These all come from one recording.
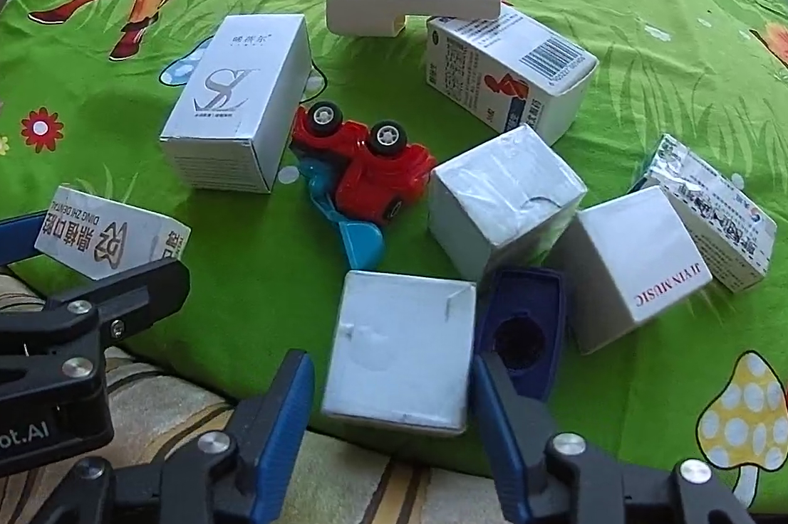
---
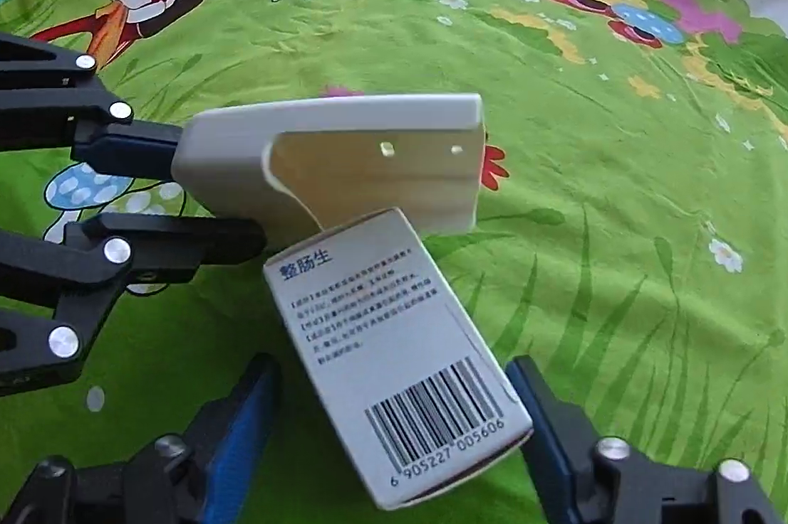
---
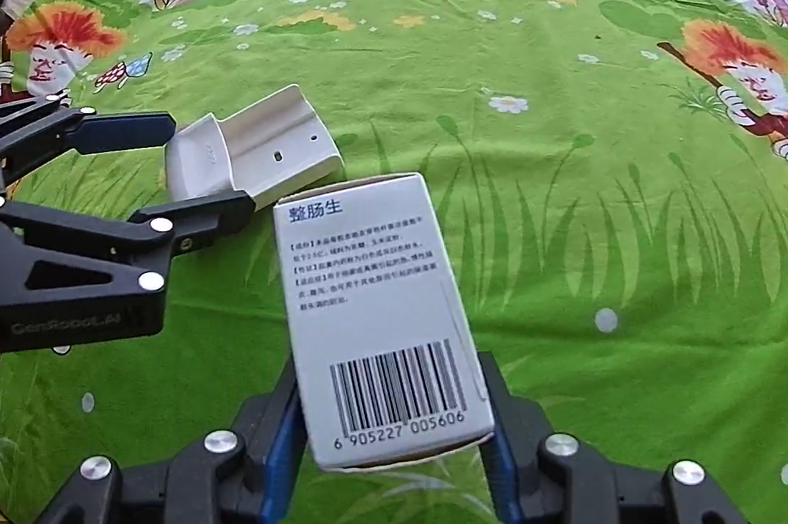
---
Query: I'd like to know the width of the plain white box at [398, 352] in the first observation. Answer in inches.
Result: 1.5
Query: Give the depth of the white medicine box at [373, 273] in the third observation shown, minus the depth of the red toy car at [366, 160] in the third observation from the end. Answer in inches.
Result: -2.1
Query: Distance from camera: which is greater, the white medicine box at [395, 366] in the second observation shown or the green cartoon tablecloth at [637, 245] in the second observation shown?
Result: green cartoon tablecloth
